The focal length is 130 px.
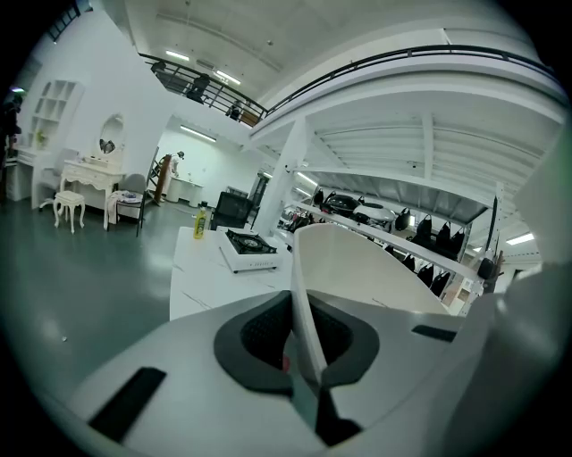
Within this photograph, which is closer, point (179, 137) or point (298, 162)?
point (298, 162)

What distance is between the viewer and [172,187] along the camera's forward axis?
3215 mm

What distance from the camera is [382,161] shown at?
2226mm

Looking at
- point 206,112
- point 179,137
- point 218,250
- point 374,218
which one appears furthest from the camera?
point 179,137

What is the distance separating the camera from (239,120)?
3.24 m

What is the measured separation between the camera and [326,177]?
4.913 ft

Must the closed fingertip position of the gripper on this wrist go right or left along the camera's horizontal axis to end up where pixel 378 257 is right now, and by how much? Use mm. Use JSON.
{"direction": "right", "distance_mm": 154}

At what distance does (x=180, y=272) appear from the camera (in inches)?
15.75

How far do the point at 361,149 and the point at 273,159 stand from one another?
2.88 m

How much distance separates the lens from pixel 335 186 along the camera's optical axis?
5.818 feet

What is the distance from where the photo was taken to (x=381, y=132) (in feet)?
5.03

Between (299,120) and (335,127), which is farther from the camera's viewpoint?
(335,127)

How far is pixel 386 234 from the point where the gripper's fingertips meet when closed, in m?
0.96

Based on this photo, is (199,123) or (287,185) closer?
(287,185)

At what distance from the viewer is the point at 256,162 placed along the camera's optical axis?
4903 millimetres

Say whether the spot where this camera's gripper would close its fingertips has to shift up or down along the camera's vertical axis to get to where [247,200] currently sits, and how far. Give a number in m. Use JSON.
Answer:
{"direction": "up", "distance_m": 0.425}

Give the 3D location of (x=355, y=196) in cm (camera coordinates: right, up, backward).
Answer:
(88.0, 40.2, -162.8)

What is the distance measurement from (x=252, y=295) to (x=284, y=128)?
2.66 meters

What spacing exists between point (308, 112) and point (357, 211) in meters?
1.62

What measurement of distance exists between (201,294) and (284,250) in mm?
644

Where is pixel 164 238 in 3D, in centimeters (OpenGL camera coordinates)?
(-200.3, -18.3, -175.3)

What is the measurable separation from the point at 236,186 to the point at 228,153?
1225 millimetres

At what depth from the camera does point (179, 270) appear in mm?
404

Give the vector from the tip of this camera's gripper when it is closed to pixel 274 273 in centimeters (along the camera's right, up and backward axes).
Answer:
(-7.1, -17.4, -53.2)

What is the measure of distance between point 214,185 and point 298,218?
371.3cm

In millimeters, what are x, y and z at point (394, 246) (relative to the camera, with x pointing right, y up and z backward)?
(742, -134, -789)

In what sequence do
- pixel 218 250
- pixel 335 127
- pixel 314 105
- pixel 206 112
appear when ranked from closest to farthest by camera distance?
pixel 218 250 → pixel 314 105 → pixel 335 127 → pixel 206 112
